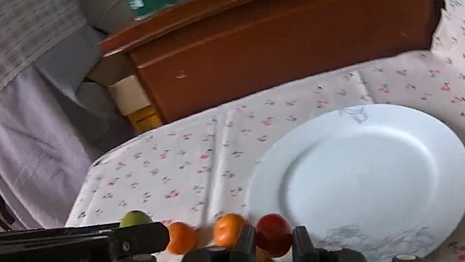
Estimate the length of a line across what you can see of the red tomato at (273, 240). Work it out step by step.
Actual size: about 1.9 cm
Opposite edges: (273, 214), (273, 256)
Size in the image = 256 - 214 = 42 px
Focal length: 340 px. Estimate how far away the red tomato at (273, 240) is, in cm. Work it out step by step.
Distance = focal length * actual size / size in the image = 340 * 1.9 / 42 = 15.4 cm
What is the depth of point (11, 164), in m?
0.559
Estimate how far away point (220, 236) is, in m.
0.282
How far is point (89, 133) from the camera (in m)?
0.611
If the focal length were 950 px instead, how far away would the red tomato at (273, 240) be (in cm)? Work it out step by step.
Distance = focal length * actual size / size in the image = 950 * 1.9 / 42 = 43.0 cm
